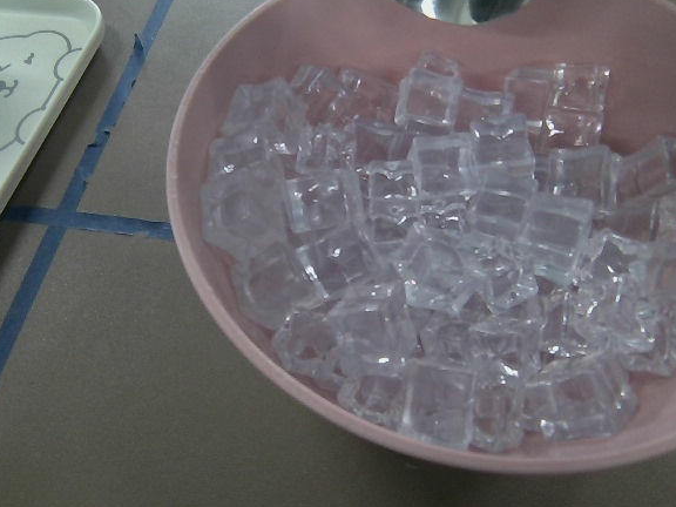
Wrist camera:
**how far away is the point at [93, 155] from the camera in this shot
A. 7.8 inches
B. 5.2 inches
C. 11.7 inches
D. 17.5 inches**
C

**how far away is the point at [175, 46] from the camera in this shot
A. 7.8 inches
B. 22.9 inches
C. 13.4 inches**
C

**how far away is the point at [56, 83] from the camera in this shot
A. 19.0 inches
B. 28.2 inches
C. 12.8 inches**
C

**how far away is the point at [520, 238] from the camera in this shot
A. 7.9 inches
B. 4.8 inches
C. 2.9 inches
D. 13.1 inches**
A

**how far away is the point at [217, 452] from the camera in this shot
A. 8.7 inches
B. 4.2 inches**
A

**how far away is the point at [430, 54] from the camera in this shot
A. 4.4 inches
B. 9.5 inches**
B

